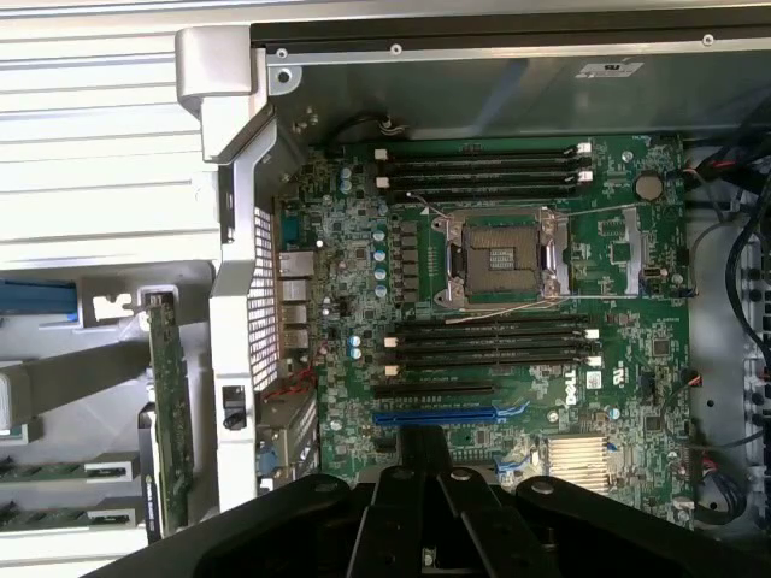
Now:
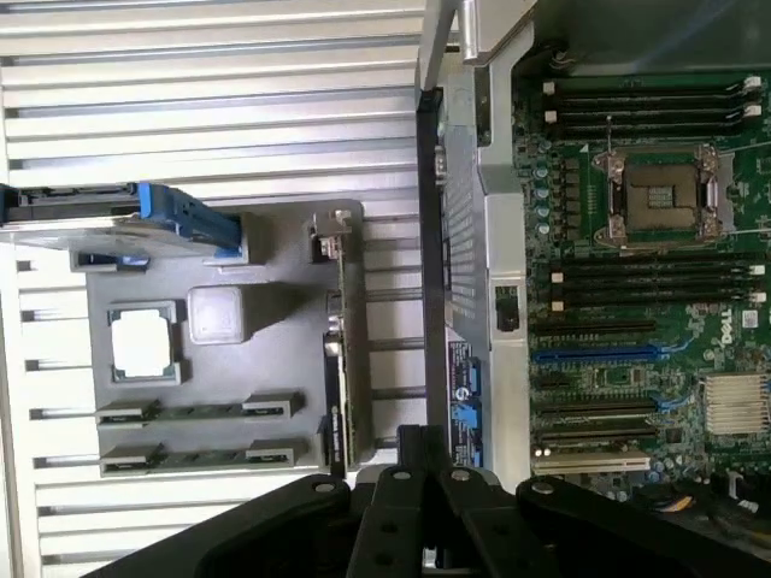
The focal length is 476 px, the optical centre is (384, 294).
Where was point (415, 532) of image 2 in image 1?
on the gripper
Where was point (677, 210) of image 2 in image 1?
[518, 272]
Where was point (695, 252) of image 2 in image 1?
[537, 314]
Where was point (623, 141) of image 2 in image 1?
[463, 203]
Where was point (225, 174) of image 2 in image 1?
[81, 233]
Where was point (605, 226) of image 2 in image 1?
[444, 289]
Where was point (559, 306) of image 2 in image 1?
[392, 371]
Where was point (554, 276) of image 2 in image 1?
[387, 341]
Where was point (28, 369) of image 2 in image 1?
out of view
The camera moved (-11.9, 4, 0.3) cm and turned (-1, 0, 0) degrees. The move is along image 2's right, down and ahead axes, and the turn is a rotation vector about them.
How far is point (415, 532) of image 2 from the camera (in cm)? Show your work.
Same point in image 1: it moves with the camera, so can't triangulate
Estimated depth: about 8.3 cm
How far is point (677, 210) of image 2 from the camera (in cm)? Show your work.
Same point in image 1: (518, 272)
Lens distortion: small
With the camera's turn undone = (518, 272) rotated by (1, 0, 0) degrees = (518, 264)
Shift in x = 518 - 677 = -159 px
Pixels from centre = 518 - 384 = 134 px
Depth = (focal length * move right - pixels from centre * move ahead) / shift = (476 * (-11.9) - 134 * 0.3) / (-159) = (-5664.4 - 40.2) / (-159) = -5704.6 / (-159) = 35.9 cm
